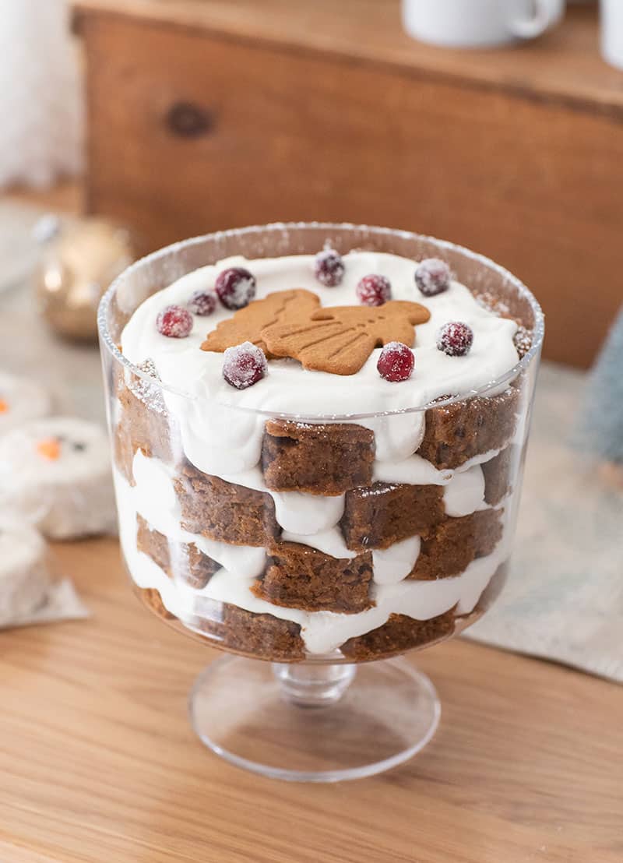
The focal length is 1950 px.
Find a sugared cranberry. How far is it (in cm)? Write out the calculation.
Pixel: (244, 365)
Opposite edges: (228, 382), (258, 348)
Size in the image = √((258 - 228)² + (382 - 348)²) = 45 px
Actual size ≈ 1.9 cm
Distance = focal length × actual size / size in the image = 1950 × 1.9 / 45 = 82.3 cm
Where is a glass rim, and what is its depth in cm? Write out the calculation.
Pixel: (322, 225)
Opposite edges: (101, 304), (543, 322)
Size in the image = √((543 - 101)² + (322 - 304)²) = 442 px
Actual size ≈ 19.6 cm
Distance = focal length × actual size / size in the image = 1950 × 19.6 / 442 = 86.5 cm
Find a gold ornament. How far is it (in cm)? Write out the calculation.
Pixel: (78, 271)
Opposite edges: (61, 335), (92, 218)
Size in the image = √((92 - 61)² + (335 - 218)²) = 121 px
Actual size ≈ 7.5 cm
Distance = focal length × actual size / size in the image = 1950 × 7.5 / 121 = 120.9 cm
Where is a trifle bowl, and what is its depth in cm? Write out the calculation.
Pixel: (318, 473)
Opposite edges: (314, 780), (322, 223)
Size in the image = √((322 - 314)² + (780 - 223)²) = 557 px
Actual size ≈ 23.0 cm
Distance = focal length × actual size / size in the image = 1950 × 23.0 / 557 = 80.5 cm
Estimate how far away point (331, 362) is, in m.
0.794
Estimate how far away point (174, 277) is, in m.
0.895
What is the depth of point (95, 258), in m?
1.214
